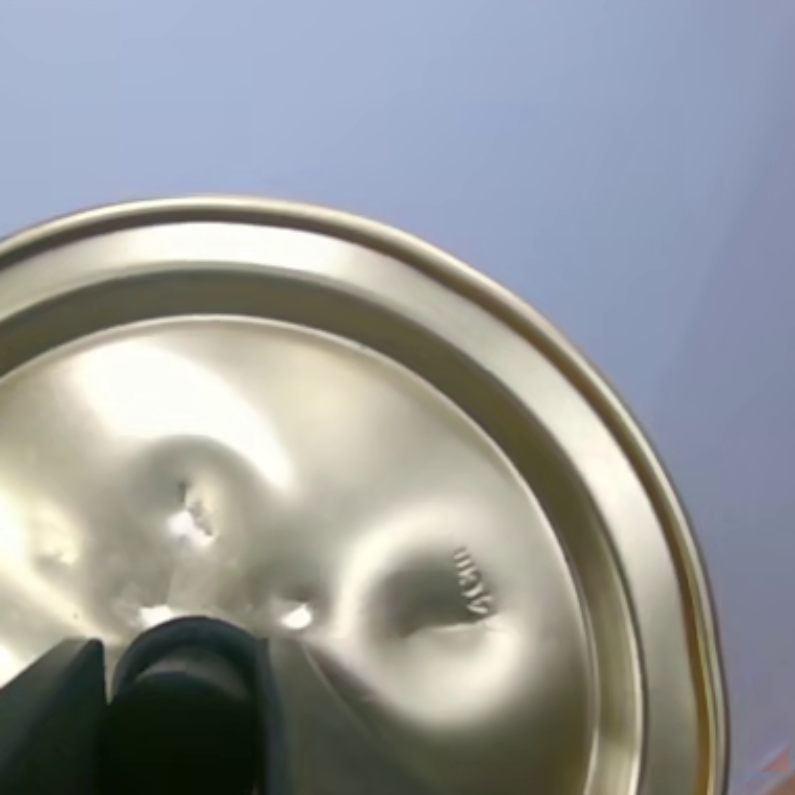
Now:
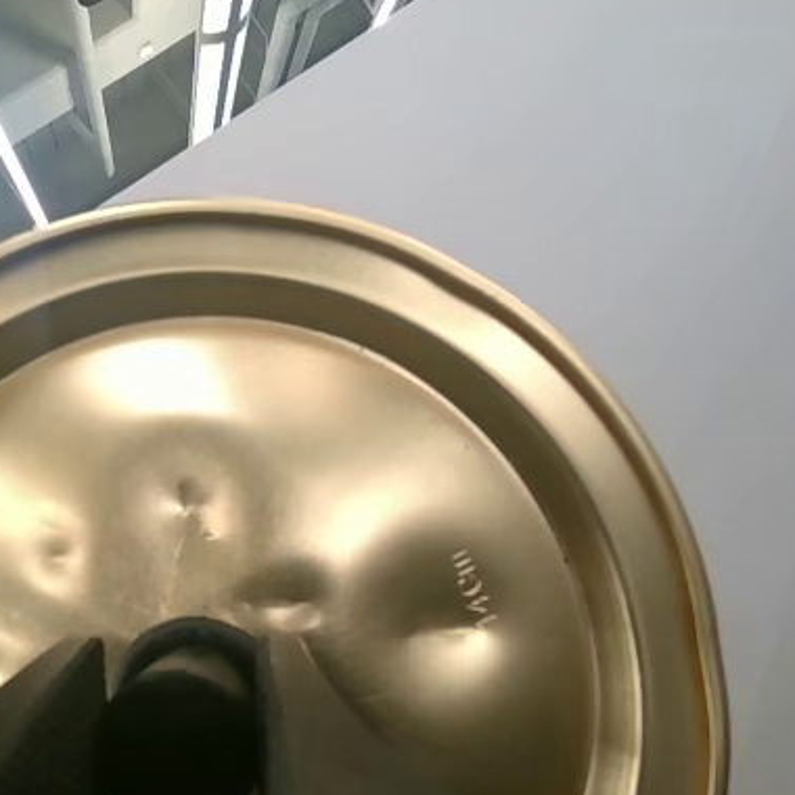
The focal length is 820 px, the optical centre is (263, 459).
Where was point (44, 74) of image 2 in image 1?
out of view
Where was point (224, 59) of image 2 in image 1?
out of view
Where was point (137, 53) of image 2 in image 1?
out of view
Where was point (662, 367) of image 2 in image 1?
[558, 97]
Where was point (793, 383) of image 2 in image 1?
[699, 127]
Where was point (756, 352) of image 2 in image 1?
[664, 85]
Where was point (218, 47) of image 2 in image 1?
out of view
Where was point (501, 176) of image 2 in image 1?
out of view
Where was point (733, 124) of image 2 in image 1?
out of view
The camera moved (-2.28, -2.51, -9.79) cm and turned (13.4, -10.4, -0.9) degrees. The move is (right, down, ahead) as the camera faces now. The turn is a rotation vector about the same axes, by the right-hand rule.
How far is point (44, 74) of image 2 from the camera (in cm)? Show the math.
Same point in image 1: out of view, so can't triangulate
Depth ≈ 202.0 cm
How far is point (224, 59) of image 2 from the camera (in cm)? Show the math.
Same point in image 1: out of view, so can't triangulate
Depth ≈ 192.9 cm
